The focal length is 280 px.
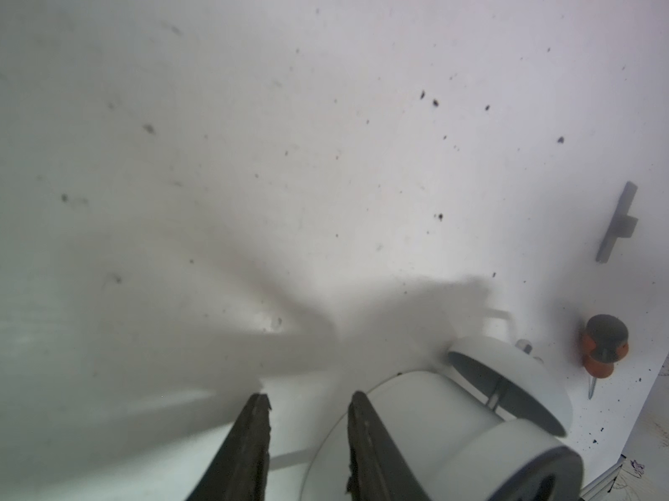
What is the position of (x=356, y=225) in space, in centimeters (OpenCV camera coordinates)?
(0.7, -0.8, 9.8)

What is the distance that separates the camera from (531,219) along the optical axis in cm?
16.0

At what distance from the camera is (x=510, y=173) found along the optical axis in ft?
0.452

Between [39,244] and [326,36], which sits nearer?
[39,244]

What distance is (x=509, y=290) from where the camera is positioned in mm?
168

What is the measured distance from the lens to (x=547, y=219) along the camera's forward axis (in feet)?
0.557

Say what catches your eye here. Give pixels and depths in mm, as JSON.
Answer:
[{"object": "orange-and-black-handled screwdriver", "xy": [601, 346], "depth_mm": 241}]

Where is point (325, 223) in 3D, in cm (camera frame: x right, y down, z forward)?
(-0.4, -0.8, 9.1)

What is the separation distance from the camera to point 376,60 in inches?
3.37

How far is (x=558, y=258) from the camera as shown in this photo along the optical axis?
192 millimetres

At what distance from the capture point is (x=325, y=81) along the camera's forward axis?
7.9cm

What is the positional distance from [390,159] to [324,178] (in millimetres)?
26

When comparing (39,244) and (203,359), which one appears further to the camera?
(203,359)

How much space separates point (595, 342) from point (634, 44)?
19.5 cm

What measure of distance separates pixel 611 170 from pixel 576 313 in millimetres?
103

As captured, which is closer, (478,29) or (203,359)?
(203,359)

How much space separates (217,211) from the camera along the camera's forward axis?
0.073m

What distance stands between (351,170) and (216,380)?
7.6 cm
